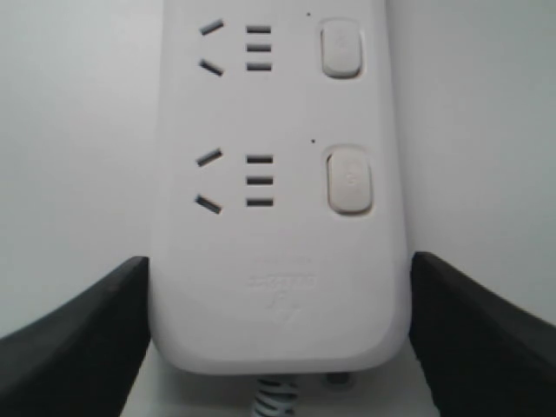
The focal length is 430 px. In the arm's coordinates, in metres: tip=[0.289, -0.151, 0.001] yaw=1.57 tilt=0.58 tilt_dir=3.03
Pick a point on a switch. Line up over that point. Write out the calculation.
Switch: pixel (350, 191)
Spot straight below the gripper: (282, 303)
Error right in the picture ≈ 0.015 m
Error up in the picture ≈ 0.028 m
Picture right, in the arm's axes = (cos(yaw), sin(yaw)) = (cos(1.57), sin(1.57)) = (0.001, 1.000)
Picture up, in the arm's axes = (-sin(yaw), cos(yaw)) = (-1.000, 0.001)
Move = error right * picture right + error up * picture up = 0.015 * (0.001, 1.000) + 0.028 * (-1.000, 0.001) = (-0.028, 0.015) m
Goal = tip + move = (0.289, -0.151) + (-0.028, 0.015) = (0.261, -0.136) m
Length of the move = sqrt((-0.028)^2 + 0.015^2) = 0.032 m
Lined up before moving (within 0.02 m)? 0.032 >= 0.02, so no
